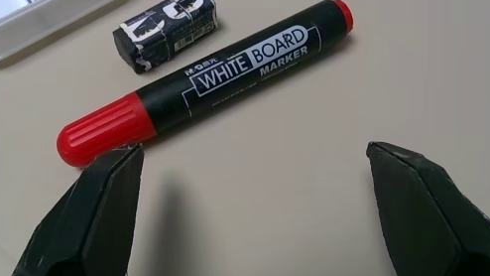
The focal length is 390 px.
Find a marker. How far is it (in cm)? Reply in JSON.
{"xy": [231, 75], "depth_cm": 14.3}
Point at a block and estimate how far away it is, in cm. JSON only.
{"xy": [166, 29], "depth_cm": 15.4}
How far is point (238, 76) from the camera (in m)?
0.144
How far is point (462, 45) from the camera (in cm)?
17.2
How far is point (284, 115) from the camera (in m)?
0.154
